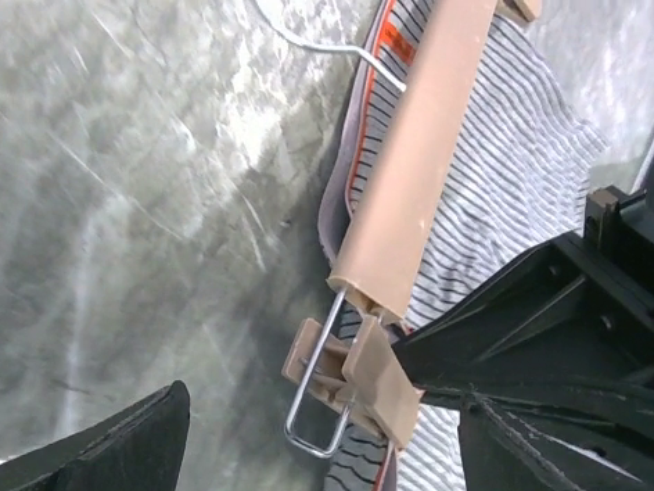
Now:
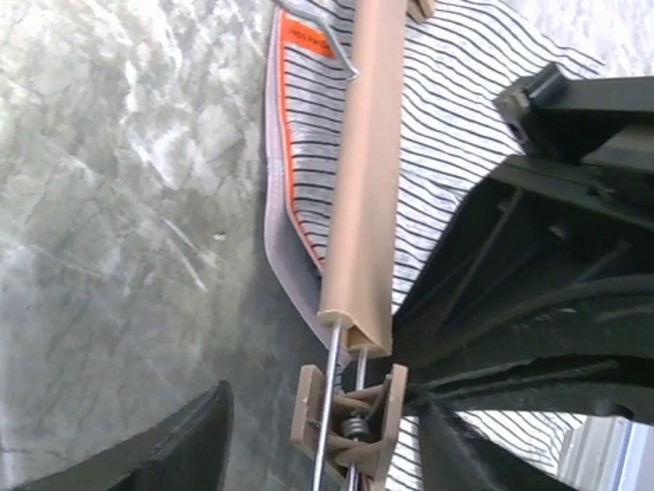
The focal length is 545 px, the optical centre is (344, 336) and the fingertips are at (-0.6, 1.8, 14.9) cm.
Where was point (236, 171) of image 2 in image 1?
[310, 166]
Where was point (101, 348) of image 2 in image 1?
[169, 307]
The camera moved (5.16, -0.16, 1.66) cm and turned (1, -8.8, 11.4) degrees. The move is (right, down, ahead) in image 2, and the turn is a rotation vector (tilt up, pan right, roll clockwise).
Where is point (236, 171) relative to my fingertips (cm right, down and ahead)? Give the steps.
Same point in image 1: (310, 166)
Lens distortion: small
Without the rotation = (310, 166) rotated by (-1, 8.8, -11.4) degrees = (361, 178)
Shift in x = 361 - 236 = 125 px
Pixels from centre = 361 - 344 = 17 px
Depth = (focal length * move right - pixels from centre * move ahead) / shift = (545 * 5.16 - 17 * 1.66) / 125 = (2812.2 - 28.22) / 125 = 2783.98 / 125 = 22.3 cm
Right of the camera = (x - centre x) * depth / focal length = (236 - 344) * 22.3 / 545 = -4.4 cm
Down from the camera = (y - centre y) * depth / focal length = (171 - 336) * 22.3 / 545 = -6.8 cm
Offset = (right, down, depth) - fingertips = (-4.4, -6.8, 22.3) - (-0.6, 1.8, 14.9) = (-3.8, -8.6, 7.4) cm
Would the fingertips close on that exact spot? no
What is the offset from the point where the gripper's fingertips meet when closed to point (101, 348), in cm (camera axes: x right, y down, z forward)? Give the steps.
Same point in image 1: (169, 307)
Lens distortion: small
Without the rotation = (169, 307) rotated by (-1, 8.8, -11.4) degrees = (256, 343)
Shift in x = 256 - 101 = 155 px
Pixels from centre = 256 - 344 = -88 px
Depth = (focal length * move right - pixels from centre * move ahead) / shift = (545 * 5.16 - (-88) * 1.66) / 155 = (2812.2 - (-146.08)) / 155 = 2958.28 / 155 = 19.1 cm
Right of the camera = (x - centre x) * depth / focal length = (101 - 344) * 19.1 / 545 = -8.5 cm
Down from the camera = (y - centre y) * depth / focal length = (348 - 336) * 19.1 / 545 = 0.4 cm
Offset = (right, down, depth) - fingertips = (-8.5, 0.4, 19.1) - (-0.6, 1.8, 14.9) = (-7.9, -1.4, 4.2) cm
Would the fingertips close on that exact spot? no
